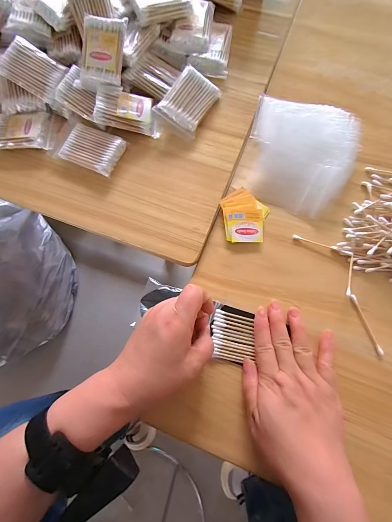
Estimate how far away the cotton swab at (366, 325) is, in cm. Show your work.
Opposite edges: (350, 295), (382, 357)
True size ≈ 8.2 cm
Apparent size = √((382 − 350)² + (357 − 295)²) = 70 px
Focal length ≈ 270 px
Distance = focal length × true size / apparent size = 270 × 8.2 / 70 = 31.6 cm
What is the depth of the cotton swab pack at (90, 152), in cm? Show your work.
Opposite edges: (61, 132), (122, 156)
True size ≈ 8.8 cm
Apparent size = √((122 − 61)² + (156 − 132)²) = 66 px
Distance = focal length × true size / apparent size = 270 × 8.8 / 66 = 36.0 cm
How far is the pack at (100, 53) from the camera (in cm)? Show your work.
Opposite edges: (103, 17), (95, 91)
True size ≈ 9.7 cm
Apparent size = √((103 − 95)² + (91 − 17)²) = 74 px
Distance = focal length × true size / apparent size = 270 × 9.7 / 74 = 35.4 cm
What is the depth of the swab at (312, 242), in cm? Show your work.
Opposite edges: (292, 236), (337, 249)
True size ≈ 5.9 cm
Apparent size = √((337 − 292)² + (249 − 236)²) = 47 px
Distance = focal length × true size / apparent size = 270 × 5.9 / 47 = 33.9 cm
